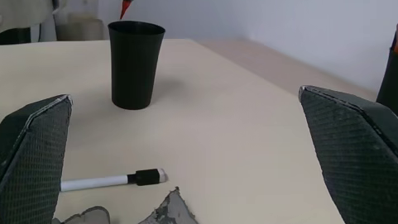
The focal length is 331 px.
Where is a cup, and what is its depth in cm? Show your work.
Pixel: (136, 65)
Endpoints: (111, 65), (156, 65)
Size in the image = 156 - 111 = 45 px
Real size ≈ 6.6 cm
Distance from the camera = focal length * real size / size in the image = 331 * 6.6 / 45 = 48.5 cm
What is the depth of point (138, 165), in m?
0.370
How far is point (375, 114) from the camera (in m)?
0.072
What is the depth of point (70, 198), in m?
0.310
